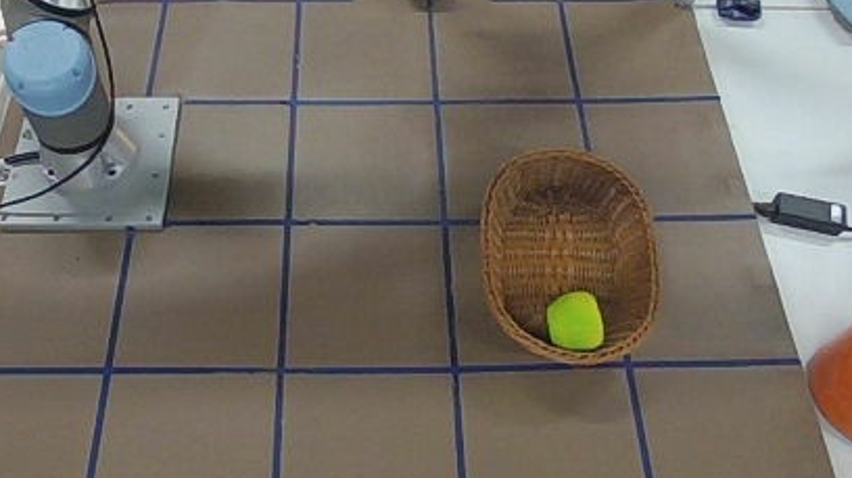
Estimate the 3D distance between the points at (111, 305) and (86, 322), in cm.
4.1
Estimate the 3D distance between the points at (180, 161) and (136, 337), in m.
0.308
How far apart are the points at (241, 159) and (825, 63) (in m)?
1.100
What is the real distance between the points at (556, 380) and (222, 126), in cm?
66.7
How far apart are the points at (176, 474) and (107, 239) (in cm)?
38.3
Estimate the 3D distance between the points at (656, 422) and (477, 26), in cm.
75.5
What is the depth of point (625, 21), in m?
1.389
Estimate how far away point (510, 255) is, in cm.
113.1
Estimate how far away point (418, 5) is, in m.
1.409
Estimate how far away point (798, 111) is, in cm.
138.4
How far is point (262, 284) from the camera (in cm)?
112.9
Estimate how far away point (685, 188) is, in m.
1.203
